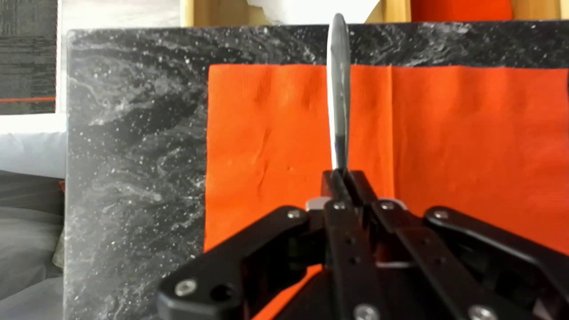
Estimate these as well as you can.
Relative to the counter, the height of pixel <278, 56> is 0.0 cm.
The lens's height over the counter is 21.6 cm.
